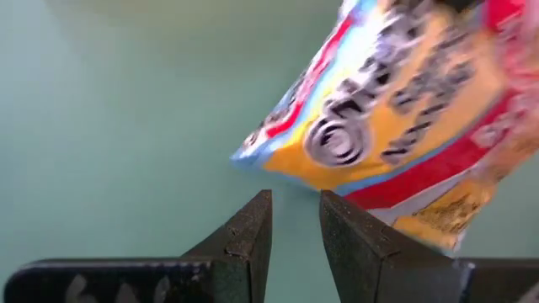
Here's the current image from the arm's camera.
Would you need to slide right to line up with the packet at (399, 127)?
yes
